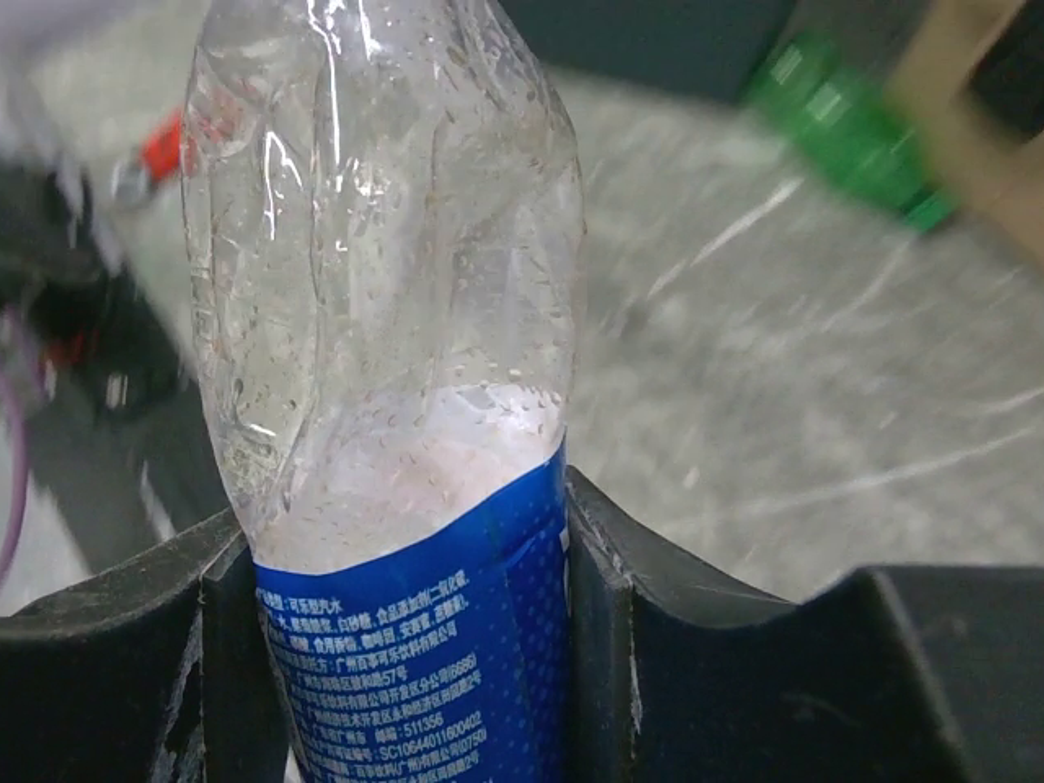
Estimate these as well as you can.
Keeping the green bottle where it is, which way must the blue label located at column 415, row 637 be moved to reach it, right or left?
right
If the robot picked up the blue label and carried it to the green bottle, would that object end up farther from the camera or closer to it than where it started?
farther
Which vertical direction in the image is the blue label from the green bottle? Answer up or down.
down
